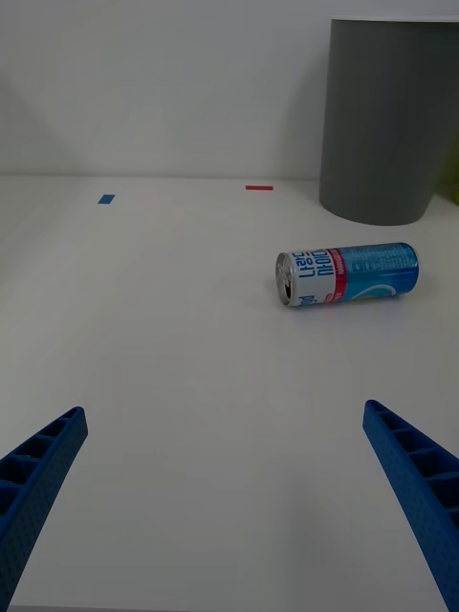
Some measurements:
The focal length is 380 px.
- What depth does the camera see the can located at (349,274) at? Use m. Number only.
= 0.350
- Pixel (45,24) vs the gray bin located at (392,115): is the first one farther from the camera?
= yes
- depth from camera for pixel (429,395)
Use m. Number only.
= 0.288
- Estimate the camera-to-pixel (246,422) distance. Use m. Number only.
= 0.270
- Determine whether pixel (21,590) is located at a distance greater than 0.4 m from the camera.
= no
